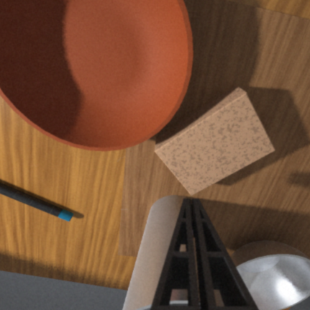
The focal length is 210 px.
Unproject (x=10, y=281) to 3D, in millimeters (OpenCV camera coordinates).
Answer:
(-888, 789, 1412)

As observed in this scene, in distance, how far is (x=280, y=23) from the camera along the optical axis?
0.142m

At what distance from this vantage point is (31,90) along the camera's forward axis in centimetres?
16.0

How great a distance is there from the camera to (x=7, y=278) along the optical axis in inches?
55.05

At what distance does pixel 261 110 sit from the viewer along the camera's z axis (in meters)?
0.172

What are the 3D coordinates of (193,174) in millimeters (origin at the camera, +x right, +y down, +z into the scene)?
(34, 16, 175)

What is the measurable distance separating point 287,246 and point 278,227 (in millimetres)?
26

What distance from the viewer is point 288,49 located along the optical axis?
0.149 m

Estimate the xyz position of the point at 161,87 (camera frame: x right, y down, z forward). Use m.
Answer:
(0.006, -0.050, 0.155)

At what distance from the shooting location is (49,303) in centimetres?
152.9

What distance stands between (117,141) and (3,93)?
0.077 meters

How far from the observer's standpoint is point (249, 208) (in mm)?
223

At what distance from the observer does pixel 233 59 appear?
15.5 cm

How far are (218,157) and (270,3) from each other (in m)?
0.114

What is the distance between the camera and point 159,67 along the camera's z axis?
0.504ft
